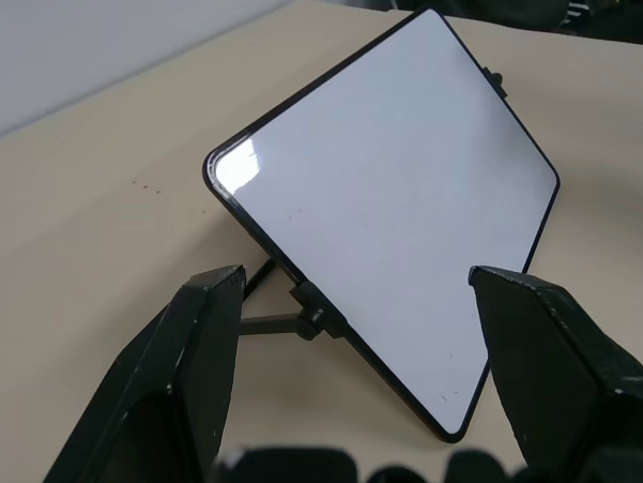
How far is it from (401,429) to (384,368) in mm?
39

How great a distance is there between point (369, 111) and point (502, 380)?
0.657 feet

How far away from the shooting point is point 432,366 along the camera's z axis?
231mm

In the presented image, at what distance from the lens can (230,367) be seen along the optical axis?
0.089 metres

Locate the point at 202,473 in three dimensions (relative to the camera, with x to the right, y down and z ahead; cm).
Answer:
(-1.9, 3.7, 6.7)

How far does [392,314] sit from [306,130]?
10.9 cm

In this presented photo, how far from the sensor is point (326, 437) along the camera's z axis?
221 mm

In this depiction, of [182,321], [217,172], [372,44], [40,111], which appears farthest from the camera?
[40,111]

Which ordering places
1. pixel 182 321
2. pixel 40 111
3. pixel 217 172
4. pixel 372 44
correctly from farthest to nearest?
pixel 40 111 → pixel 372 44 → pixel 217 172 → pixel 182 321

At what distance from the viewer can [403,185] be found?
25.6cm

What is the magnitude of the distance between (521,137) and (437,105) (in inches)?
3.97

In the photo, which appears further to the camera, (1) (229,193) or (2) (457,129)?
(2) (457,129)

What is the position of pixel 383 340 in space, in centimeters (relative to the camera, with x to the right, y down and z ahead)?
(3.2, 5.1, 21.8)

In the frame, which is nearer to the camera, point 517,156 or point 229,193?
point 229,193

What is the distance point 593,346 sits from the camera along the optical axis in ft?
0.213

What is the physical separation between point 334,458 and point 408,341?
18.0 centimetres

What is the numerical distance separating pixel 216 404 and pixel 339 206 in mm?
160

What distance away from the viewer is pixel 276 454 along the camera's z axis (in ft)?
0.178

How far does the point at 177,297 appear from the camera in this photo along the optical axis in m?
0.076

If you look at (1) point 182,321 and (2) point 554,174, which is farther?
(2) point 554,174

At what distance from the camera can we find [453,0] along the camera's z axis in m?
0.779

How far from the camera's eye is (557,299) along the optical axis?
0.074 metres

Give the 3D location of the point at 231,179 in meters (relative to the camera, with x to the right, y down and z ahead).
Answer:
(-0.041, -0.028, 0.193)
